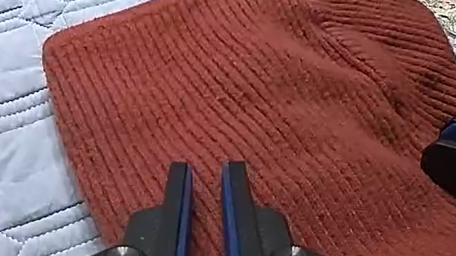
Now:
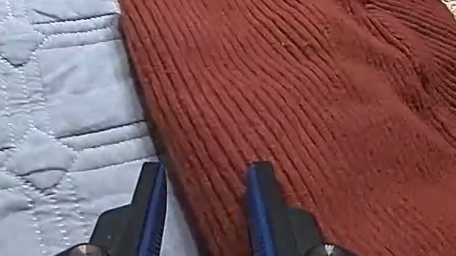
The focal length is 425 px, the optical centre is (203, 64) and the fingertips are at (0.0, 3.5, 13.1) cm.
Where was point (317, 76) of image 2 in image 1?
[257, 132]
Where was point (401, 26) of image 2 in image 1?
[367, 41]
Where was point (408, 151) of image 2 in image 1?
[376, 199]
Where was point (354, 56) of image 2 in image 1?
[304, 94]
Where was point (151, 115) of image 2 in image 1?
[84, 198]
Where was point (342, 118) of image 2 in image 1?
[289, 178]
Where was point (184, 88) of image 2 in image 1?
[105, 172]
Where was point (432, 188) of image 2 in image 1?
[410, 239]
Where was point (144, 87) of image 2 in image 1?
[74, 168]
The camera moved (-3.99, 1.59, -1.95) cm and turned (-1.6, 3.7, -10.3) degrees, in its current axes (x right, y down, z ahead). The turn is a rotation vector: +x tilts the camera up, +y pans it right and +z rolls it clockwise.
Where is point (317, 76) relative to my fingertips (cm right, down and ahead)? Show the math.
Same point in image 1: (257, 132)
Lens distortion: small
Without the rotation = (257, 132) rotated by (1.6, -3.7, 10.3) degrees = (217, 126)
Parallax in x = 217 - 317 = -100 px
Pixels from centre = 217 - 203 = 14 px
Depth = (focal length × move right - pixels from centre × move ahead) / parallax = (425 × (-3.99) - 14 × (-1.95)) / (-100) = (-1695.75 - (-27.3)) / (-100) = -1668.45 / (-100) = 16.7 cm
Right of the camera = (x - centre x) × depth / focal length = (317 - 203) × 16.7 / 425 = 4.5 cm
Down from the camera = (y - centre y) × depth / focal length = (76 - 64) × 16.7 / 425 = 0.5 cm
From the fingertips = (right, down, depth) - fingertips = (4.5, 0.5, 16.7) - (0.0, 3.5, 13.1) = (4.5, -3.0, 3.6) cm
Would closing now pinch that exact spot? no
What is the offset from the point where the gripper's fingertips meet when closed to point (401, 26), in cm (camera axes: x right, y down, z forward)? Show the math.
Same point in image 1: (367, 41)
Lens distortion: too large to triangulate
Estimated depth ≈ 19.9 cm
Right of the camera ≈ 10.1 cm
Down from the camera ≈ -1.9 cm
From the fingertips = (right, down, depth) - fingertips = (10.1, -1.9, 19.9) - (0.0, 3.5, 13.1) = (10.1, -5.4, 6.8) cm
Would closing now pinch that exact spot? no
